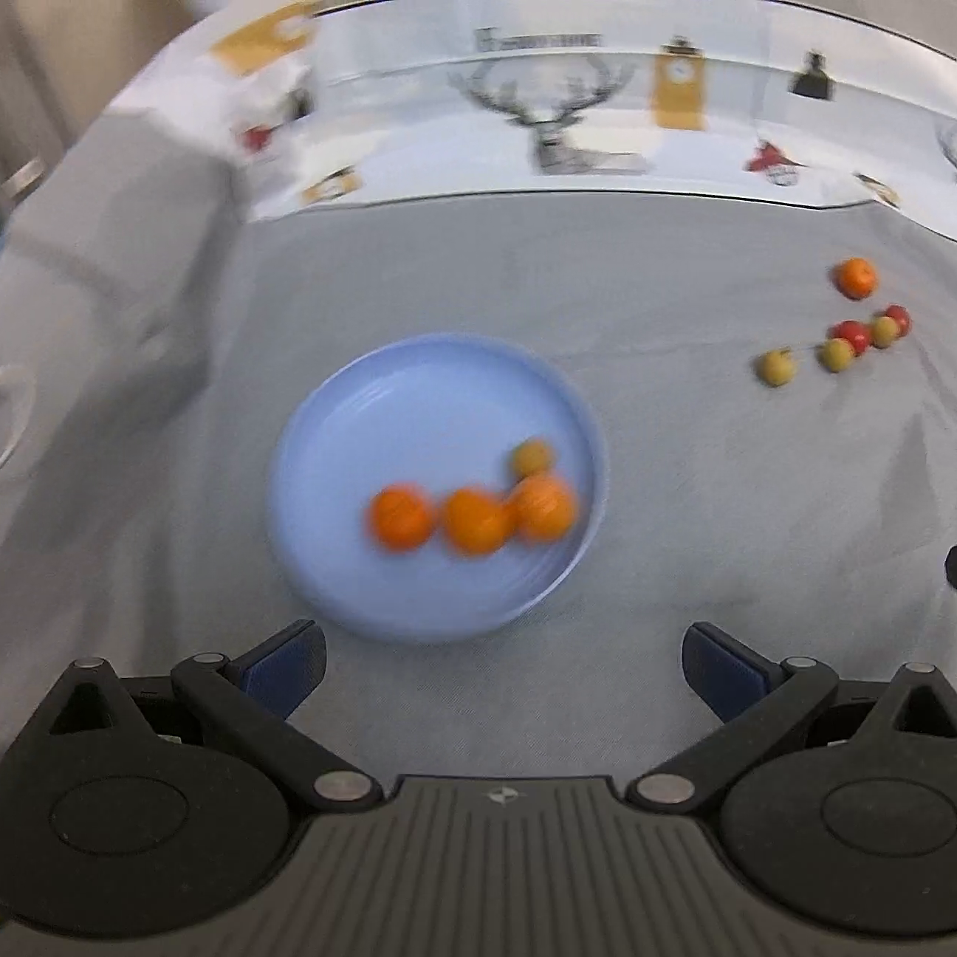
> For someone facing the lens head-on, which arm, left or right, would have to reach across their body to touch the yellow-green round fruit @ (775,368)?
Right
> Because of the yellow-green round fruit @ (775,368), which side of the frame is the safe lane, left or right?
Left
